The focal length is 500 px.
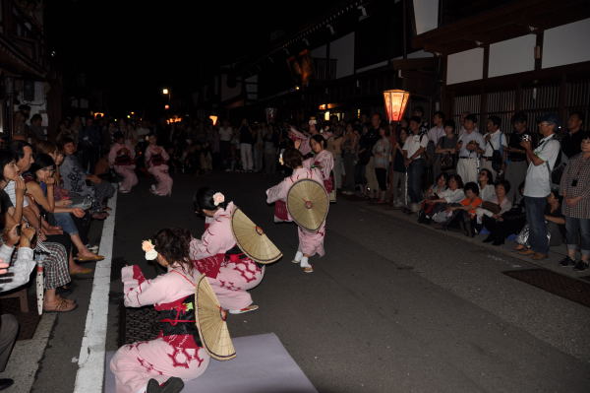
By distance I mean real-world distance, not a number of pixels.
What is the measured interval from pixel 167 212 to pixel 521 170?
23.2ft

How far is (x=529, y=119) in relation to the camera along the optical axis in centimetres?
1063

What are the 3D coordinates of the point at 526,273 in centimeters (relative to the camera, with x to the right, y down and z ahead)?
(307, 102, 659)

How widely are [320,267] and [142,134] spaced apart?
14303 mm

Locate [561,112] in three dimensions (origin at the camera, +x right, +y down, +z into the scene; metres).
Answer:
(5.22, -1.63, 9.72)

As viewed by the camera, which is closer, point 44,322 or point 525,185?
point 44,322

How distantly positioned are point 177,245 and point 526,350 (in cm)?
310

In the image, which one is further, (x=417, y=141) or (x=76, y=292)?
(x=417, y=141)

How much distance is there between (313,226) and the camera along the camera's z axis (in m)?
6.46

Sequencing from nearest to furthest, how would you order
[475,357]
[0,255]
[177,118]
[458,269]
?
[0,255] → [475,357] → [458,269] → [177,118]

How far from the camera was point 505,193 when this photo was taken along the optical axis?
855cm

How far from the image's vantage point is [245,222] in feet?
17.0

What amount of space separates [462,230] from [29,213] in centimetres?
690

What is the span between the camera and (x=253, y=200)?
486 inches

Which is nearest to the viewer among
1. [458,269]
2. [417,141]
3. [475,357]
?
[475,357]

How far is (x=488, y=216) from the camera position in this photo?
847 cm

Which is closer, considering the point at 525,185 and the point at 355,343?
the point at 355,343

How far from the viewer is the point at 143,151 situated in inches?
723

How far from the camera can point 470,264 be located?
22.8ft

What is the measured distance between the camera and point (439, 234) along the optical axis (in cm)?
885

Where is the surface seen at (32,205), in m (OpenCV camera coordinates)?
(-2.66, 0.09, 5.04)

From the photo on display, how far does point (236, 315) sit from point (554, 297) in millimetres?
3598

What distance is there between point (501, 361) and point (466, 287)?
193cm
